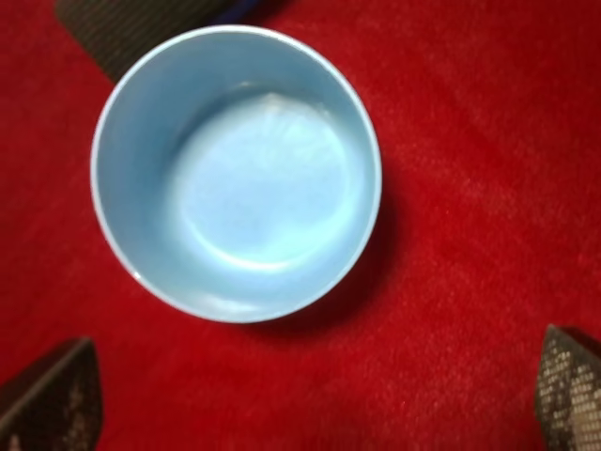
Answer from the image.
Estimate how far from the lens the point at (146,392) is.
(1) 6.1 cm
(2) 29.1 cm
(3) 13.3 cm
(2)
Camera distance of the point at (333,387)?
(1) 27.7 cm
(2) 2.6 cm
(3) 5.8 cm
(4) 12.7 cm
(1)
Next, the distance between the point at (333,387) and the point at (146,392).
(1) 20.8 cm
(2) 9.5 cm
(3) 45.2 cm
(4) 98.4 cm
(2)
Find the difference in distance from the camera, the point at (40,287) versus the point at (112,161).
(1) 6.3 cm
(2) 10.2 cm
(1)
